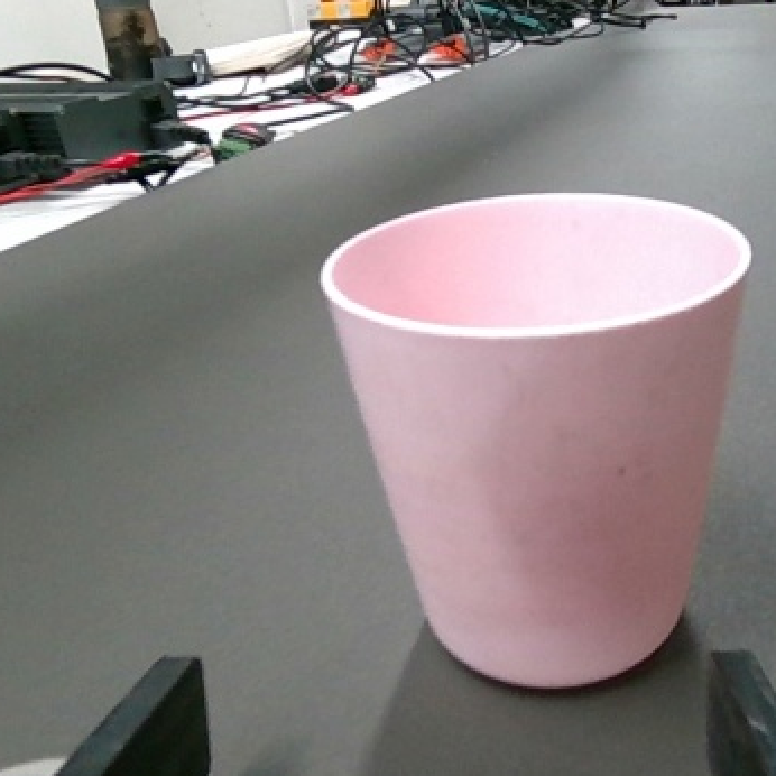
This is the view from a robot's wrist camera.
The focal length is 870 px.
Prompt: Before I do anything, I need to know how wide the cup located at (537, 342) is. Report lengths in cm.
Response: 6.4

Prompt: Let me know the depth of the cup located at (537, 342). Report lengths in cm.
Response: 12.4

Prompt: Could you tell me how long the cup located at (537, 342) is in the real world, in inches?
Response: 3.9

